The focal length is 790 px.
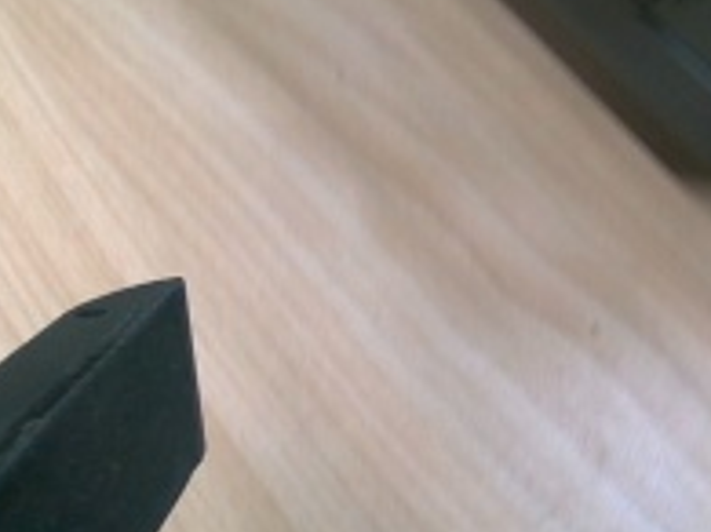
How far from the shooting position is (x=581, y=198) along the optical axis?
0.655 feet

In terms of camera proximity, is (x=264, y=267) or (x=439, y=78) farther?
(x=439, y=78)

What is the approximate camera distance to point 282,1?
21.7 centimetres

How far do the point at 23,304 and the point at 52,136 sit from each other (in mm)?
41

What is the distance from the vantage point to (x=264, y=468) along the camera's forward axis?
165mm

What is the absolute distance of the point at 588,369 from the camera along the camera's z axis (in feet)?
0.591

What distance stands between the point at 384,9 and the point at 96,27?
7.3cm

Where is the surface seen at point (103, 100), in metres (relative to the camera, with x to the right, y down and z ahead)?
(-0.058, -0.039, 0.198)

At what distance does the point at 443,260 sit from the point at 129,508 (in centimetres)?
12.0

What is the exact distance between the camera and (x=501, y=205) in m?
0.197

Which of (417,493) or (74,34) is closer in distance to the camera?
(417,493)

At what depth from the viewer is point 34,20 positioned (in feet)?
0.676

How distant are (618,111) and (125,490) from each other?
0.582ft

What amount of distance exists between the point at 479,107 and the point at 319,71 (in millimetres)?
43

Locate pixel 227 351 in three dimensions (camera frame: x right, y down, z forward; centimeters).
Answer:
(-2.6, 1.8, 17.5)

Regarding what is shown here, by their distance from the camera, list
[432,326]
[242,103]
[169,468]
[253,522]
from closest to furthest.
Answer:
[169,468], [253,522], [432,326], [242,103]

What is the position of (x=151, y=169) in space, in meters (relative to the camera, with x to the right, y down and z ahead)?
(-0.046, -0.022, 0.192)

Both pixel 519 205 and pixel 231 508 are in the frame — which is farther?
pixel 519 205

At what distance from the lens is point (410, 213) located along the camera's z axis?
0.193 metres

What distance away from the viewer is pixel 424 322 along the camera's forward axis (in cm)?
18.2

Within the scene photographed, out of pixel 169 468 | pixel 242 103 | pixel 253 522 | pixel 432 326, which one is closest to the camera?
pixel 169 468

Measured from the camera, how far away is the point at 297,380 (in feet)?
0.569

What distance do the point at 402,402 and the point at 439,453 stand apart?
0.044 ft
